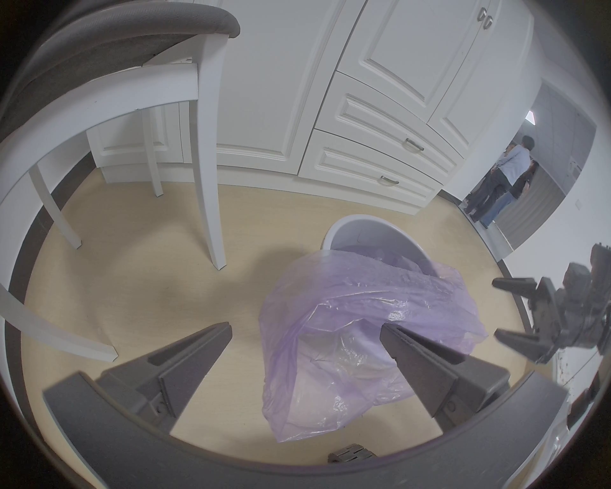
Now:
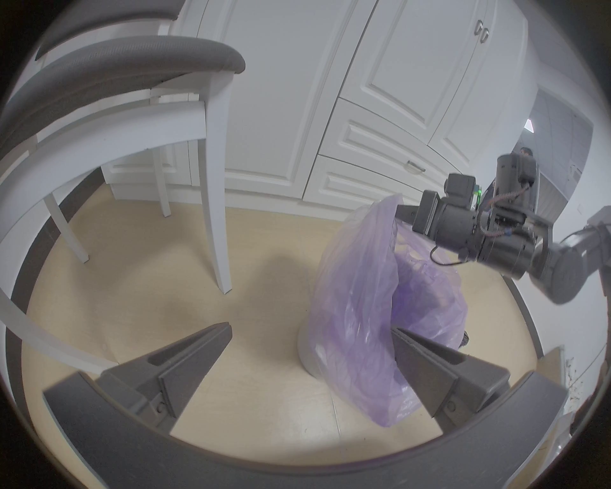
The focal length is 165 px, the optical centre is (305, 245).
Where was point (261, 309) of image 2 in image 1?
[256, 285]
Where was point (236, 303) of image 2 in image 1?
[230, 280]
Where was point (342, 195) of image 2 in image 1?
[338, 172]
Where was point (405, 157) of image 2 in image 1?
[403, 134]
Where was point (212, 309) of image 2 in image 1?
[206, 286]
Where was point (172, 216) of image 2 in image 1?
[165, 195]
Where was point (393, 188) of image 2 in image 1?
[391, 166]
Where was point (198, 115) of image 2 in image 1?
[190, 76]
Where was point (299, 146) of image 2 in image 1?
[295, 120]
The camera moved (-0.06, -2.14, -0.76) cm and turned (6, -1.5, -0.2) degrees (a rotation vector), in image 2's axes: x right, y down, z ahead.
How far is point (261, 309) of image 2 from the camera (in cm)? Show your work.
Match in image 1: (256, 285)
Lens distortion: small
Corrected for the turn = (256, 285) rotated by (-6, 1.5, 0.2) degrees = (259, 303)
Shift in y = 303 - 309 = -6 px, too small to triangulate
Estimated depth ≈ 38.1 cm
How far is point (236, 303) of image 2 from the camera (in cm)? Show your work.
Match in image 1: (230, 280)
Lens distortion: small
Corrected for the turn = (230, 280) rotated by (-6, 1.5, 0.2) degrees = (233, 298)
Shift in y = 298 - 303 = -5 px, too small to triangulate
Estimated depth ≈ 37.1 cm
